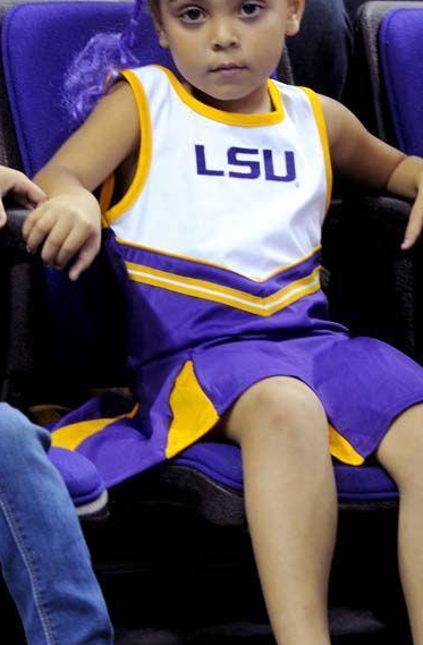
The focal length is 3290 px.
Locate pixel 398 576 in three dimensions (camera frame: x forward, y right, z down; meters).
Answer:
(3.98, 0.23, 0.31)

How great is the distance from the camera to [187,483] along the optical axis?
3589 mm

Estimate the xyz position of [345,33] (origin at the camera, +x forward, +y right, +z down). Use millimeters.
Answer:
(4830, 196, -424)

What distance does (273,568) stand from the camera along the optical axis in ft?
11.2

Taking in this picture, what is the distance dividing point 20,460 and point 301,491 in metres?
0.31

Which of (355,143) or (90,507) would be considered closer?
(90,507)

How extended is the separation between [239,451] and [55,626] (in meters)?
0.39

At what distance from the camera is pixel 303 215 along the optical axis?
13.5ft

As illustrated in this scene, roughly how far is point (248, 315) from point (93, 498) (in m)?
0.57

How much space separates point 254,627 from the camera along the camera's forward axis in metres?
4.24

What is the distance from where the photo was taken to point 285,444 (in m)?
3.47

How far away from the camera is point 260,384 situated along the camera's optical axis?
361cm

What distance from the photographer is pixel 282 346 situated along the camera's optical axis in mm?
3884

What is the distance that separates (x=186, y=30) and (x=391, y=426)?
691mm

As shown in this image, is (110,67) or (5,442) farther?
(110,67)

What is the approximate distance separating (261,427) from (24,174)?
74cm

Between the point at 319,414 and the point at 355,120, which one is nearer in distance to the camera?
the point at 319,414

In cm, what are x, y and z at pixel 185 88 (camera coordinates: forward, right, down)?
(417, -3, -30)

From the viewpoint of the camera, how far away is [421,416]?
3600 millimetres

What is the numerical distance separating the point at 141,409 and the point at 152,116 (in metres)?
0.39

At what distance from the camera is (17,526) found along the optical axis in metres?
3.28
